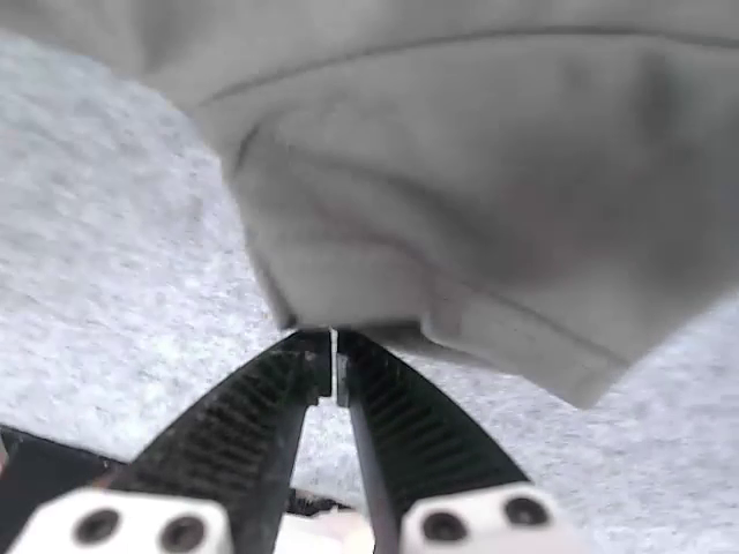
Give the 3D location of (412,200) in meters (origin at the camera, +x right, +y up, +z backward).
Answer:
(0.012, 0.017, -0.122)

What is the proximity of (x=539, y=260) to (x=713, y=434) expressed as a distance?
4.49 inches

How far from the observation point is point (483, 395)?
182mm

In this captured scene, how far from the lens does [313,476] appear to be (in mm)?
236

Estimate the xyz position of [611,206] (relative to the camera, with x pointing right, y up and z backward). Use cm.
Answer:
(5.6, 1.5, -12.0)

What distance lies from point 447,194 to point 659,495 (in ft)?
0.603

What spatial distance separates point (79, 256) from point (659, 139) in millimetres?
153

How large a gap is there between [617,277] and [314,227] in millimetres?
75

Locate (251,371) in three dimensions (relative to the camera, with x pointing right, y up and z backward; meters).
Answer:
(-0.024, -0.021, -0.111)

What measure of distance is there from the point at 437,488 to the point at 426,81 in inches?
3.02

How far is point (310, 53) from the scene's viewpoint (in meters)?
0.105

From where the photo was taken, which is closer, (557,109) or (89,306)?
(557,109)

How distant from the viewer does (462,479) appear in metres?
0.085

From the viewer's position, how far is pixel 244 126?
115 mm

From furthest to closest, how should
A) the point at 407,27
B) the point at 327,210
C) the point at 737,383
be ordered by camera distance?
the point at 737,383 > the point at 327,210 > the point at 407,27

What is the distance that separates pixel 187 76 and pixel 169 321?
3.48 inches

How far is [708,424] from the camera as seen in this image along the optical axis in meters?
0.180

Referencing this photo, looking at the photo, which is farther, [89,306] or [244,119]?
[89,306]

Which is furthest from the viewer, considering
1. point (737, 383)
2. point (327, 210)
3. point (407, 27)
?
point (737, 383)

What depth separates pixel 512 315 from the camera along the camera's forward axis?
0.449ft

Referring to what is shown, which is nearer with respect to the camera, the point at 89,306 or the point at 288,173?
the point at 288,173

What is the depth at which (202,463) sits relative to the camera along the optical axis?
3.43 inches

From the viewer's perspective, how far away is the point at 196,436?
9.2cm
